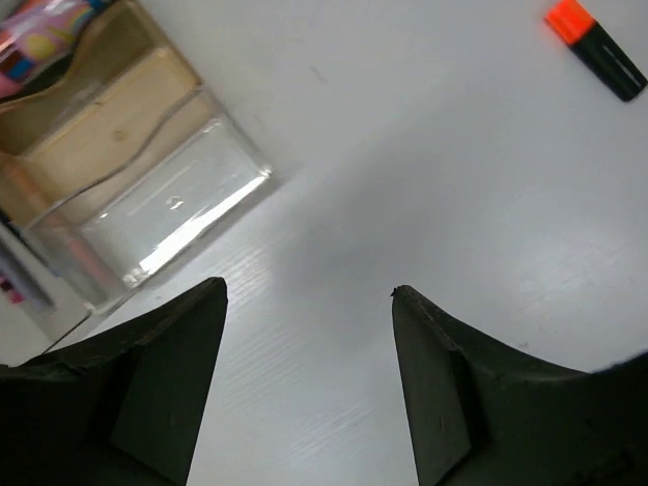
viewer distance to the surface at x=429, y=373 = 96 millimeters
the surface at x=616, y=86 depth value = 346 millimeters
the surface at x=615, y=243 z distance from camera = 358 millimeters
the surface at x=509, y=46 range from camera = 351 millimeters
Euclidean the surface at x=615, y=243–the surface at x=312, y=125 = 287 millimeters
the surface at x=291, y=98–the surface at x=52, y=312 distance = 270 millimeters
